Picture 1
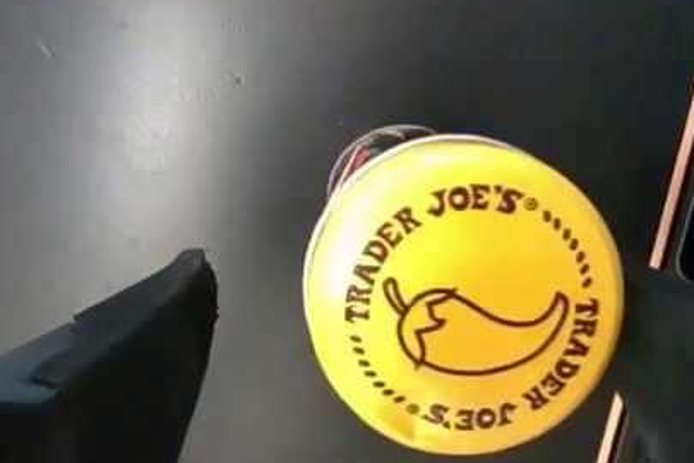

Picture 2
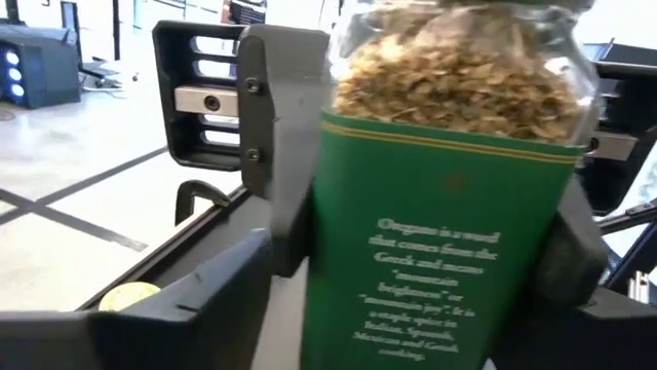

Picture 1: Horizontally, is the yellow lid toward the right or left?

right

